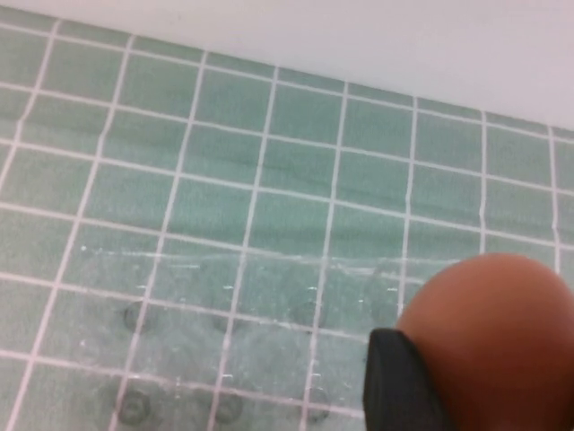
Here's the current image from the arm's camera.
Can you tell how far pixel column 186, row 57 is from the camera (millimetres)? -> 361 mm
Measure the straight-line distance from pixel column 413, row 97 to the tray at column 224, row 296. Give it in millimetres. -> 193 mm
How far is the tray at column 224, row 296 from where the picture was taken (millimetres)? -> 312 mm
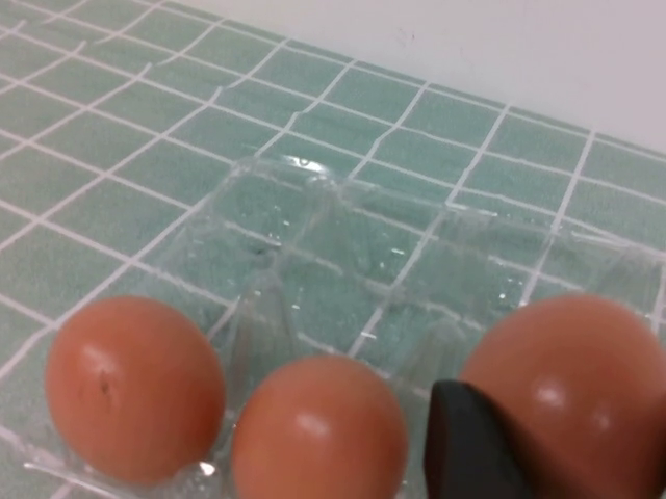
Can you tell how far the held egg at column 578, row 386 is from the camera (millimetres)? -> 116 mm
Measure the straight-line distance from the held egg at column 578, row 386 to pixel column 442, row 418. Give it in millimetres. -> 30 mm
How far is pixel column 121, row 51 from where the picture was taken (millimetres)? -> 367 mm
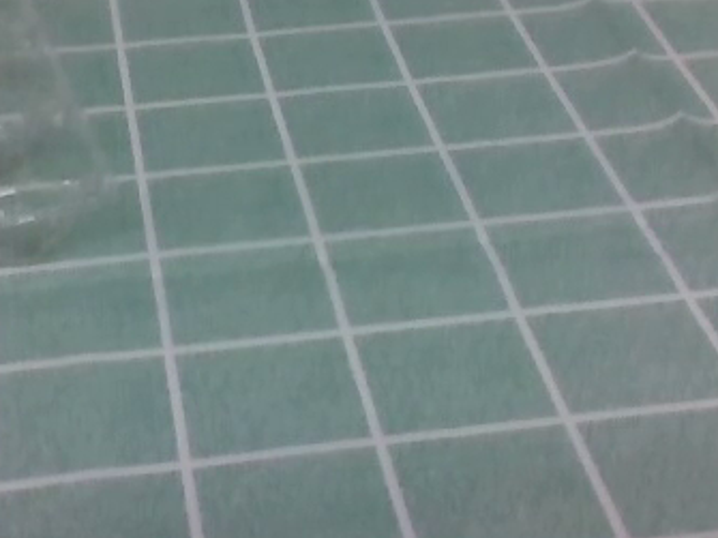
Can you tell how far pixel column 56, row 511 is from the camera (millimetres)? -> 308 mm
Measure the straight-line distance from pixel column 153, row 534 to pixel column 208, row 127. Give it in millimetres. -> 161 mm
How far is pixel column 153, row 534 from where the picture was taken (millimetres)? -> 306 mm
